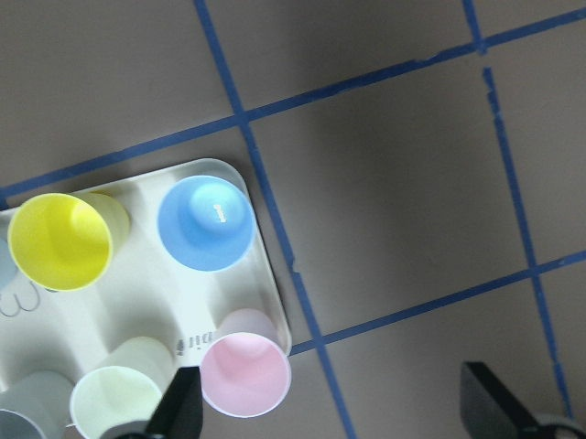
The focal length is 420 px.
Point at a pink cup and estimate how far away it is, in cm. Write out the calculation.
Pixel: (244, 368)
Endpoints: (245, 309), (245, 417)
Size in pixels = 417 - 309 = 108 px
Physical size ≈ 9.5 cm
Depth = focal length · physical size / size in pixels = 420 · 9.5 / 108 = 36.9 cm
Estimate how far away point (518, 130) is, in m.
0.403
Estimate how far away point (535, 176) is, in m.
0.410
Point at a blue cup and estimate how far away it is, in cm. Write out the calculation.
Pixel: (206, 215)
Endpoints: (162, 201), (250, 245)
Size in pixels = √((250 - 162)² + (245 - 201)²) = 98 px
Physical size ≈ 8.1 cm
Depth = focal length · physical size / size in pixels = 420 · 8.1 / 98 = 34.7 cm
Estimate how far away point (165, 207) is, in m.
0.353
